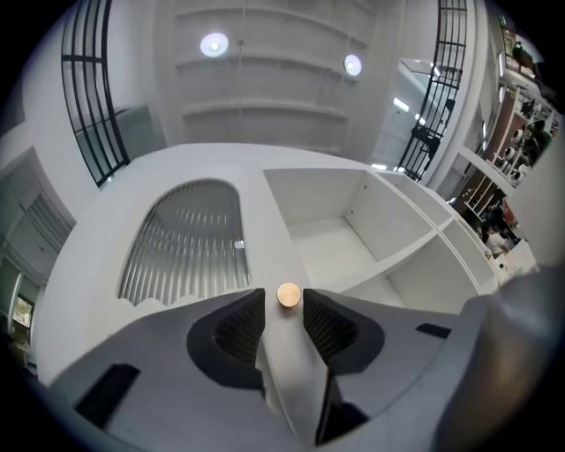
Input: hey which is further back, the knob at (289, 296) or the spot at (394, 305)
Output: The spot at (394, 305)
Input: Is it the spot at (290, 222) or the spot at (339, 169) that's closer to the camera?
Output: The spot at (339, 169)
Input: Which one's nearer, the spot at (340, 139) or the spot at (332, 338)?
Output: The spot at (332, 338)
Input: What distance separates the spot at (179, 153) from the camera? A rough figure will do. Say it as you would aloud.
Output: One hundred fourteen centimetres
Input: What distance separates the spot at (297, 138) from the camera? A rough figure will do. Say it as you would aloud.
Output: Three hundred ninety-six centimetres
